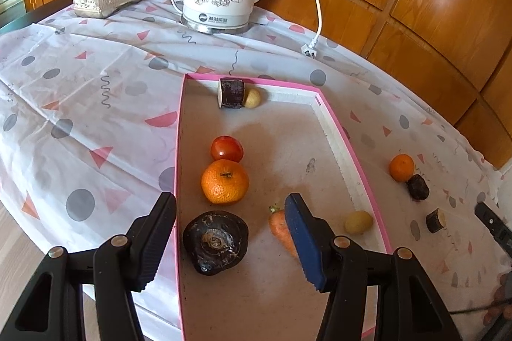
From the image, the width of the small orange located at x=224, y=181 is estimated at 3.8 cm.
Of the tomato and the tray, the more remote from the camera is the tomato.
The carrot has a depth from the camera of 17.3 cm.
